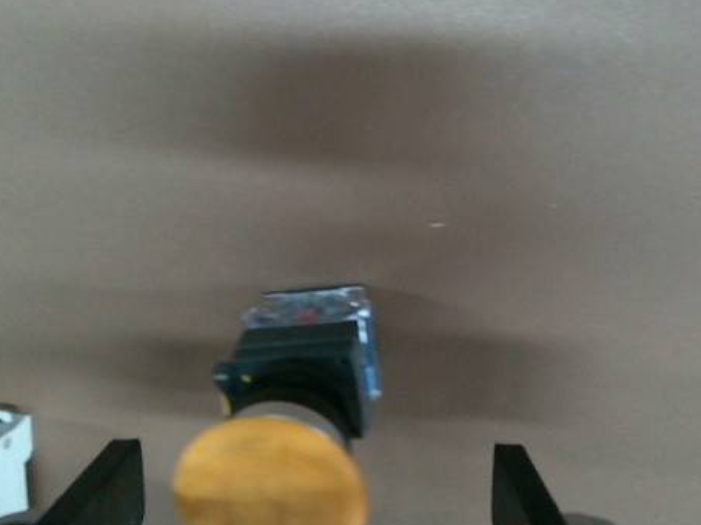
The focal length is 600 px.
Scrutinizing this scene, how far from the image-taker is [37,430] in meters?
0.213

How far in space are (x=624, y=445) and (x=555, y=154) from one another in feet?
0.337

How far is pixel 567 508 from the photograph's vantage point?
0.685 ft

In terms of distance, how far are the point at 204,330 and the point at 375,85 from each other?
0.095 m

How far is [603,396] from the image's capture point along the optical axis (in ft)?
0.633

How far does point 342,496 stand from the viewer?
119 mm

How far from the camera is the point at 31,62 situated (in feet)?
0.556

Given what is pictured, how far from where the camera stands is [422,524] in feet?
0.708

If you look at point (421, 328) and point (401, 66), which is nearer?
point (401, 66)

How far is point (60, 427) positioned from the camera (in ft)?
0.697

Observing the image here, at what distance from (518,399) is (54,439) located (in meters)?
0.162

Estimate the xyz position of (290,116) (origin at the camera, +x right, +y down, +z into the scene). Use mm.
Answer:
(-17, -42, 169)

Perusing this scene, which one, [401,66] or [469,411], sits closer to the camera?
[401,66]

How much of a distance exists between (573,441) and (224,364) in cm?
12.2

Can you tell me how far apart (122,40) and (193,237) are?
60 mm

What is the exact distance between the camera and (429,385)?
0.196 meters

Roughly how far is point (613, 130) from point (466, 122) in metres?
0.041

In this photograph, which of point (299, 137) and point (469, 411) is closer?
point (299, 137)

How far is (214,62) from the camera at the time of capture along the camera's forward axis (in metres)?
0.166

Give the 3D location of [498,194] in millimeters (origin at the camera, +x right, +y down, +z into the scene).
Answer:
(43, -20, 173)

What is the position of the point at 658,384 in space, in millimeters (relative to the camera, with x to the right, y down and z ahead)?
(99, 39, 190)
